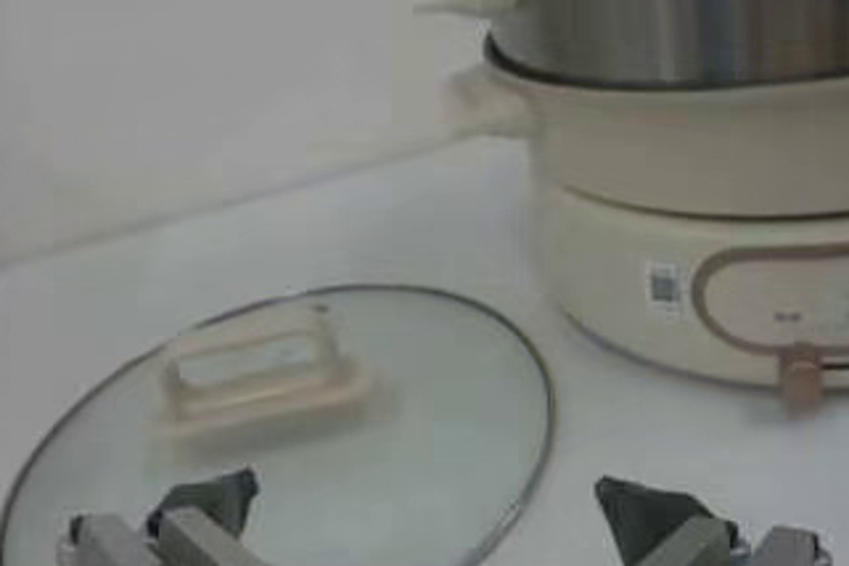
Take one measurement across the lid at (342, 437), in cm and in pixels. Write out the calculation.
Real size ≈ 28.7 cm
Edge pixels: (6, 500), (553, 399)
Apparent size = √((553 − 6)² + (500 − 399)²) = 556 px
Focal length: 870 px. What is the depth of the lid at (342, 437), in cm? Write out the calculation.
Distance = focal length × real size / apparent size = 870 × 28.7 / 556 = 44.9 cm
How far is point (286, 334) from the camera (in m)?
0.43
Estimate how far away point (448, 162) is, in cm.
71.1
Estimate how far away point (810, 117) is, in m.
0.31
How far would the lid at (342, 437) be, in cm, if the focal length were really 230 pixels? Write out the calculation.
Distance = focal length × real size / apparent size = 230 × 28.7 / 556 = 11.9 cm
